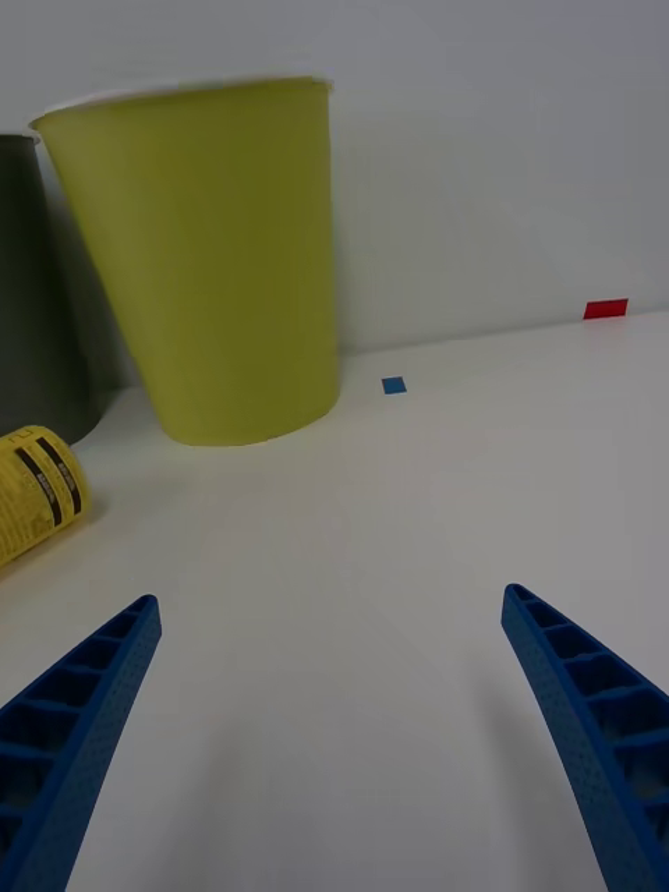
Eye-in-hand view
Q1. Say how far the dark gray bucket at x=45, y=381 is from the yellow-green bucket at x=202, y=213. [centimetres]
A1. 19.8 centimetres

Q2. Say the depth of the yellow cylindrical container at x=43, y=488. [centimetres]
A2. 30.3 centimetres

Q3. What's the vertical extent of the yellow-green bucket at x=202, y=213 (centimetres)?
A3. 22.4 centimetres

